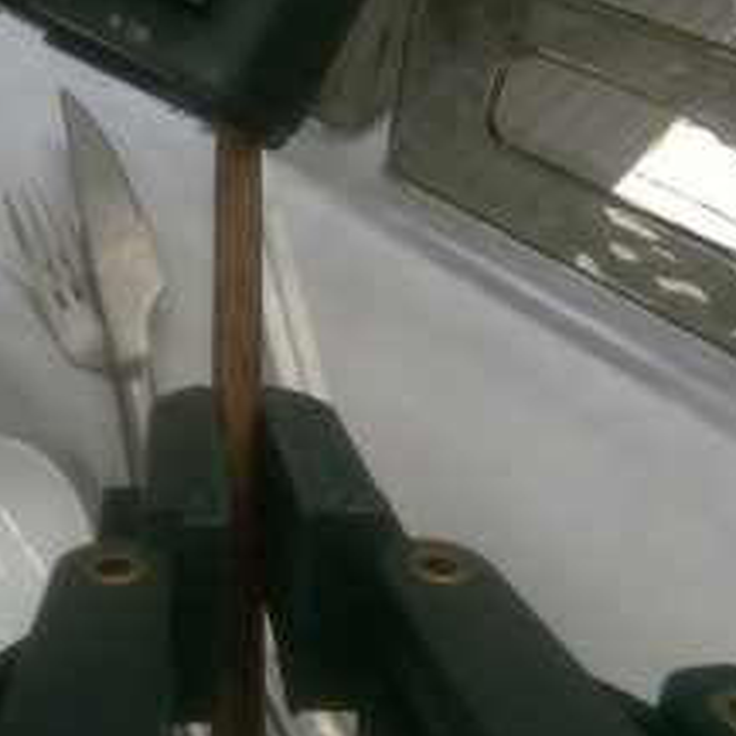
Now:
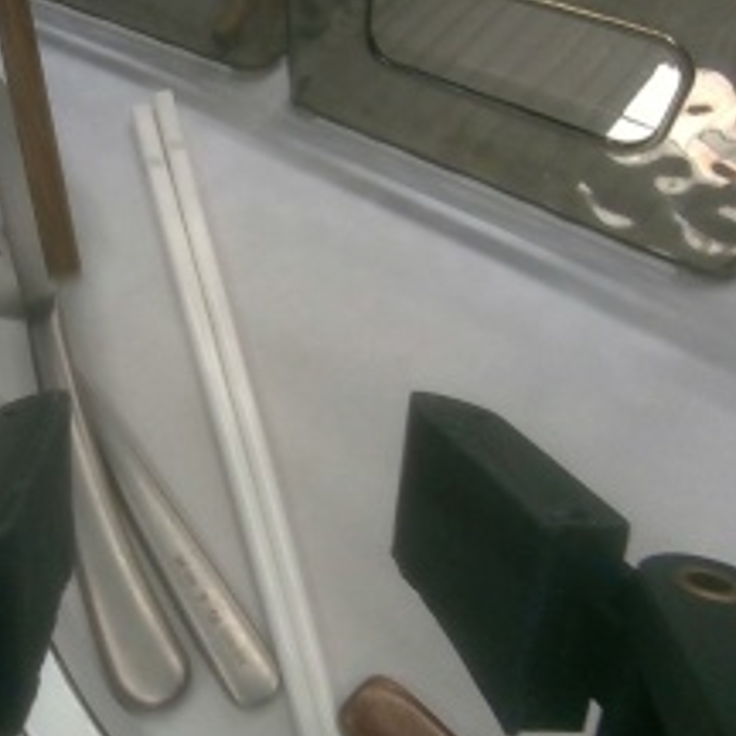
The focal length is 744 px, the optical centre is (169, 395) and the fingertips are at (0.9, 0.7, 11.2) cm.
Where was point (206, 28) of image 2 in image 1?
[308, 83]
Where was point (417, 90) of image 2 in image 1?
[525, 172]
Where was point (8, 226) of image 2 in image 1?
[94, 272]
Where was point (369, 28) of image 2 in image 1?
[491, 111]
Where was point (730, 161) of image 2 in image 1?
out of view
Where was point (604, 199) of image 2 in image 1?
[722, 310]
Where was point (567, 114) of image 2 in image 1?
[692, 221]
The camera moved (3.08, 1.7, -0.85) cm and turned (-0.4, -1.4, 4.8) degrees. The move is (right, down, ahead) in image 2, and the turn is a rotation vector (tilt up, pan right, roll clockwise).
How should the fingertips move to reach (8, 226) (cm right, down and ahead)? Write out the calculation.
In image 1: (94, 272)
Lens distortion: small
Without the rotation = (94, 272) rotated by (0.4, 1.4, -4.8) degrees = (102, 273)
Parallax in x = 102 - 8 = 94 px
Pixels from centre = 102 - 169 = -67 px
Depth = (focal length · move right - pixels from centre · move ahead) / parallax = (744 · 3.08 - (-67) · (-0.85)) / 94 = (2291.52 - 56.95) / 94 = 2234.57 / 94 = 23.8 cm
Right of the camera = (x - centre x) · depth / focal length = (8 - 169) · 23.8 / 744 = -5.2 cm
Down from the camera = (y - centre y) · depth / focal length = (226 - 395) · 23.8 / 744 = -5.4 cm
Offset = (right, down, depth) - fingertips = (-5.2, -5.4, 23.8) - (0.9, 0.7, 11.2) = (-6.1, -6.1, 12.6) cm
If I closed now, would that point be between the fingertips? no
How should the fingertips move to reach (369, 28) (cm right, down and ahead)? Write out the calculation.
In image 1: (491, 111)
Lens distortion: small
Without the rotation = (491, 111) rotated by (0.4, 1.4, -4.8) degrees = (488, 75)
Parallax in x = 488 - 369 = 119 px
Pixels from centre = 488 - 169 = 319 px
Depth = (focal length · move right - pixels from centre · move ahead) / parallax = (744 · 3.08 - 319 · (-0.85)) / 119 = (2291.52 - (-271.15)) / 119 = 2562.67 / 119 = 21.5 cm
Right of the camera = (x - centre x) · depth / focal length = (369 - 169) · 21.5 / 744 = 5.8 cm
Down from the camera = (y - centre y) · depth / focal length = (28 - 395) · 21.5 / 744 = -10.6 cm
Offset = (right, down, depth) - fingertips = (5.8, -10.6, 21.5) - (0.9, 0.7, 11.2) = (4.9, -11.3, 10.3) cm
If I closed now, would that point be between the fingertips? no
